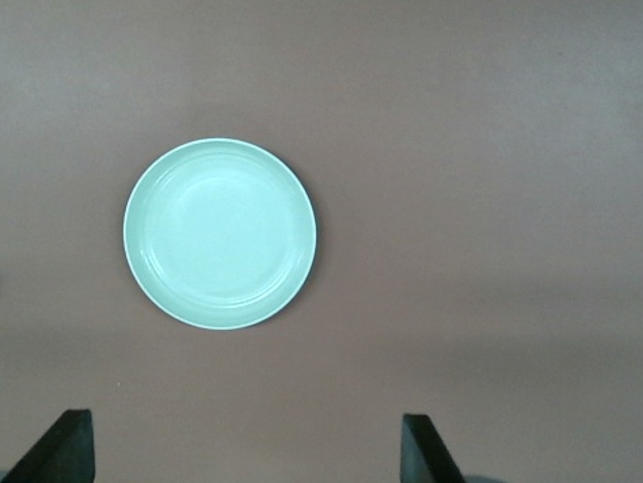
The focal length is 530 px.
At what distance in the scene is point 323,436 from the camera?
59.6 cm

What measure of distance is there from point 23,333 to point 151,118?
28.2cm

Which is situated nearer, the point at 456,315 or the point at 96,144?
the point at 96,144

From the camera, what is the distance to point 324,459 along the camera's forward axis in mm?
600

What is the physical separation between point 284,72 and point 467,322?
0.329 m

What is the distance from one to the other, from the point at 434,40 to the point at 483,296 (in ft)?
0.893

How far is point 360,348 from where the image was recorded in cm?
58.1

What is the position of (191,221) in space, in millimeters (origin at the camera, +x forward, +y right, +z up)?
(549, -138, 21)

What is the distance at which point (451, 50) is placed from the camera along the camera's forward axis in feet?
1.758

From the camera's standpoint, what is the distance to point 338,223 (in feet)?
1.836

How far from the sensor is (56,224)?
0.551m

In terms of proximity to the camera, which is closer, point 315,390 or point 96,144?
point 96,144

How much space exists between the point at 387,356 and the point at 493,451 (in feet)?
0.539

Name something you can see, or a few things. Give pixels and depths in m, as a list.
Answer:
- green plate (219,234): 0.552 m

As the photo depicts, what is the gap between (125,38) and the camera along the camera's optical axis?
1.720 ft

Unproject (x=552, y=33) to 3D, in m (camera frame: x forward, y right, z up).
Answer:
(0.536, 0.231, 0.209)

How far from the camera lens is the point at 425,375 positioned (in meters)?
0.587
